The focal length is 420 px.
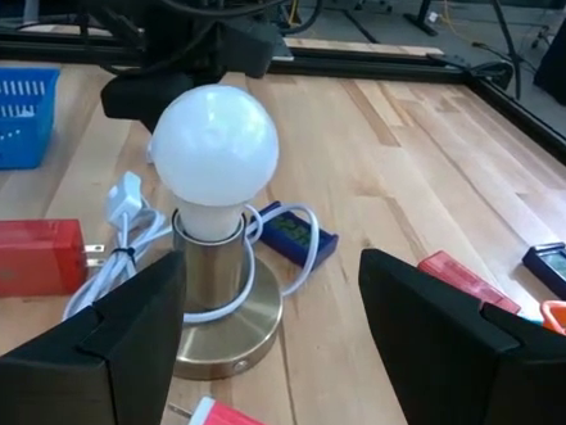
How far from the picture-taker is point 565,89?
10.163ft

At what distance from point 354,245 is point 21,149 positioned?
30.1cm

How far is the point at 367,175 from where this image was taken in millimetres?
436

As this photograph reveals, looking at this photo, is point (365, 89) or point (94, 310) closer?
point (94, 310)

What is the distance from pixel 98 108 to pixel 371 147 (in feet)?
1.046

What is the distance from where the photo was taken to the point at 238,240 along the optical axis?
228 mm

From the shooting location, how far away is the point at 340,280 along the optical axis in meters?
0.318

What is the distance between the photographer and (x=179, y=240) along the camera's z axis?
0.220 metres

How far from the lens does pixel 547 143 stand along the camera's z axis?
0.530 metres

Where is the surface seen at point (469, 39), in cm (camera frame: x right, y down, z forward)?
(157.3, -147.6, 367.5)

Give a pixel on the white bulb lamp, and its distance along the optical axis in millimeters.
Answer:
[214, 141], 178 millimeters

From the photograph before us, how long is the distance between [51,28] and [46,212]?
46.3 cm

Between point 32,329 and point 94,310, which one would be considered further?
point 32,329

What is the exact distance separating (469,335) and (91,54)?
0.632 metres

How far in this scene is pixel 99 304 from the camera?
7.2cm

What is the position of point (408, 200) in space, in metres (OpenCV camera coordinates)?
(0.118, -0.011, 0.410)

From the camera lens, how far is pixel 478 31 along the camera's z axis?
388.9 centimetres

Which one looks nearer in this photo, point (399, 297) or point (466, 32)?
point (399, 297)
